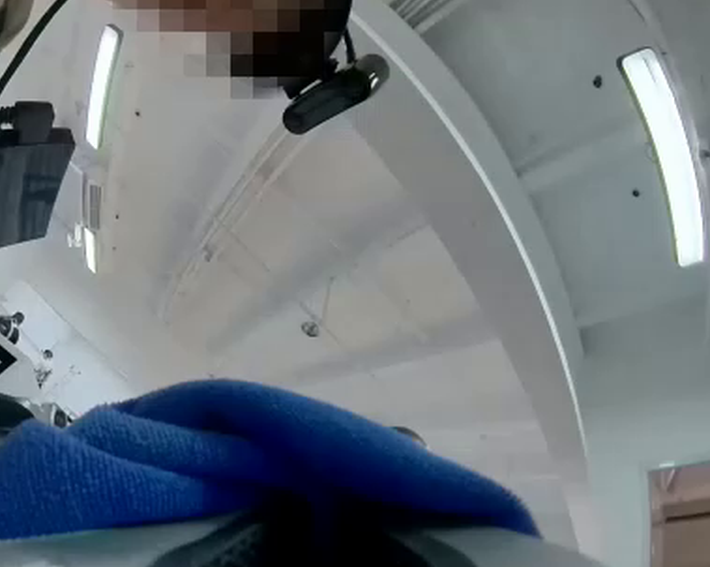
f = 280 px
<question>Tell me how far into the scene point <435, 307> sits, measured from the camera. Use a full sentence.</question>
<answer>From the viewpoint of this photo, point <435, 307> is 9.6 ft away.</answer>
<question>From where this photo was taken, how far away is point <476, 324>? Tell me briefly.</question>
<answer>The camera depth at point <476, 324> is 9.3 ft.</answer>
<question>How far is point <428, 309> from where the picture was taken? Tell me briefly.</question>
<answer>The camera is separated from point <428, 309> by 9.7 ft.</answer>
